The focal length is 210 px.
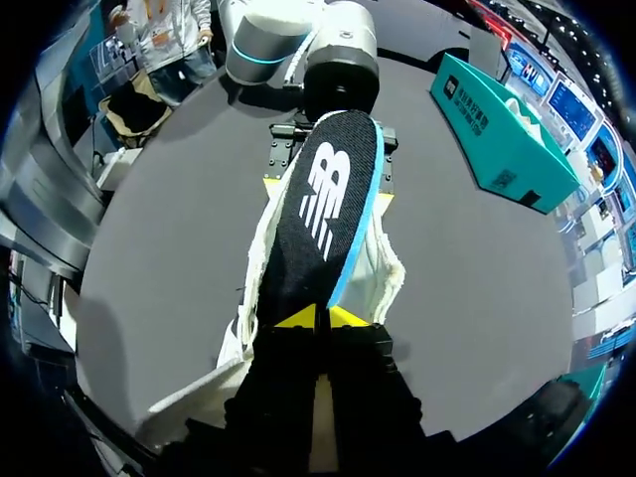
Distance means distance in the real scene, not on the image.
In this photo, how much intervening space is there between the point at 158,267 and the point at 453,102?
0.61 m

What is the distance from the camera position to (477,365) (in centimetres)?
16.0

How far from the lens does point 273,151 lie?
0.639ft

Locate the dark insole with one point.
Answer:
(328, 209)

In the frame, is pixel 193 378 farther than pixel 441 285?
No

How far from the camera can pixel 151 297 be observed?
0.17m

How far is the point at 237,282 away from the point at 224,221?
73 millimetres

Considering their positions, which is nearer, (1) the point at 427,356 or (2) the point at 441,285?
(1) the point at 427,356

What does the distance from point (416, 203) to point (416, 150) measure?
113mm

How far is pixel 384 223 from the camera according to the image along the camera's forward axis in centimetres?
23.6

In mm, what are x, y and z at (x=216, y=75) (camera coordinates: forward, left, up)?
(418, 298, 431)

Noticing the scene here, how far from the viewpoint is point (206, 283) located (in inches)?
7.34

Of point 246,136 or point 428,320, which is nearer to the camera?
point 428,320

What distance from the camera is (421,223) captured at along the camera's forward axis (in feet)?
0.79

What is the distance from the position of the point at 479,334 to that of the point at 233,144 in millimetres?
423

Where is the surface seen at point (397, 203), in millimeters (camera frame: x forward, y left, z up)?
(251, -93, 32)

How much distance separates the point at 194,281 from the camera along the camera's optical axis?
186 millimetres

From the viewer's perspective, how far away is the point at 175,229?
0.21 metres
